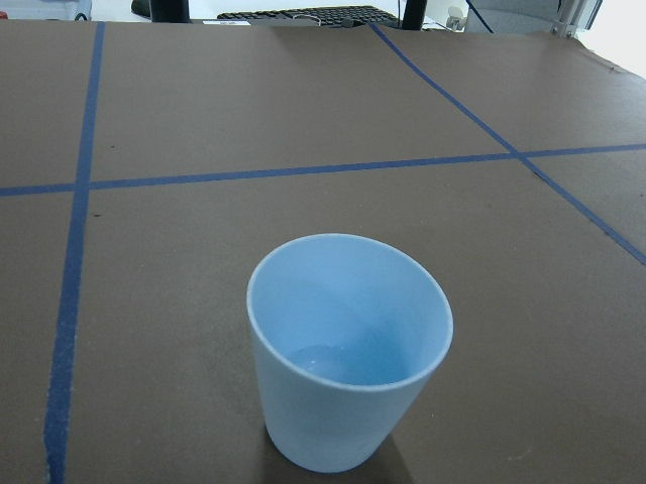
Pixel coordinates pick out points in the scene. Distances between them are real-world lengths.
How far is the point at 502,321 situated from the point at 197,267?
196 millimetres

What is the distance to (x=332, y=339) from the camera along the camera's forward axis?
0.23 metres

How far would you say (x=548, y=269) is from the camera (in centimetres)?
33.9

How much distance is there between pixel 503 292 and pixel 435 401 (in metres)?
0.11

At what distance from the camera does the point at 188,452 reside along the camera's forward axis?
0.684ft

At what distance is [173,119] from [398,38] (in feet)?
1.43

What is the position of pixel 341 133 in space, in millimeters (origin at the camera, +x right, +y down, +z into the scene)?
(18, -106, 461)

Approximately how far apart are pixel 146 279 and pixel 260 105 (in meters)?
0.27

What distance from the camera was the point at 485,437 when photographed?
23.2 centimetres

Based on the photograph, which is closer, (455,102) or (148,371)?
(148,371)

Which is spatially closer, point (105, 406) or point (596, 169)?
point (105, 406)

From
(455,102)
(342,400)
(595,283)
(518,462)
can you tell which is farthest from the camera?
(455,102)

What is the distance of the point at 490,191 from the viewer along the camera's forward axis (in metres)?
0.41

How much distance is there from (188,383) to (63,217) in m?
0.16

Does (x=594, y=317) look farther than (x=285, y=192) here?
No

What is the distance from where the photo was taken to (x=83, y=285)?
274mm

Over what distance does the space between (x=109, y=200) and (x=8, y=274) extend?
8.6 cm

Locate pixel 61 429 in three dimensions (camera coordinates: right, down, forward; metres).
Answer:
(-0.118, 0.085, 0.209)

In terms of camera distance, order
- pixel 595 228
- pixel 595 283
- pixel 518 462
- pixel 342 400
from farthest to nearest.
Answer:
pixel 595 228, pixel 595 283, pixel 518 462, pixel 342 400

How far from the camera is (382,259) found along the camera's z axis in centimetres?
20.2

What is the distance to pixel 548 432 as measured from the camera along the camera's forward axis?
239mm

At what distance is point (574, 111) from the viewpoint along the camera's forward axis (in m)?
0.59

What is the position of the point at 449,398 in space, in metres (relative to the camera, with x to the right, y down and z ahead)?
(0.067, 0.084, 0.246)
